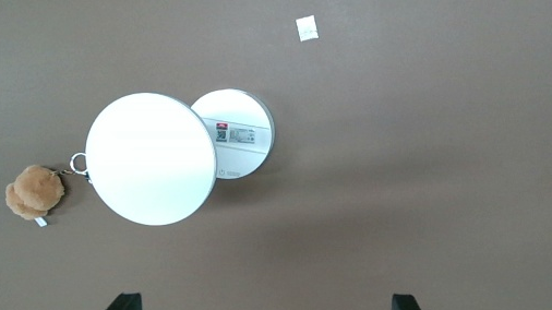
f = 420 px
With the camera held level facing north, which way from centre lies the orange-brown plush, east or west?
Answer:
west
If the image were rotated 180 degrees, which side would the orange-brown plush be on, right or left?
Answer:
right
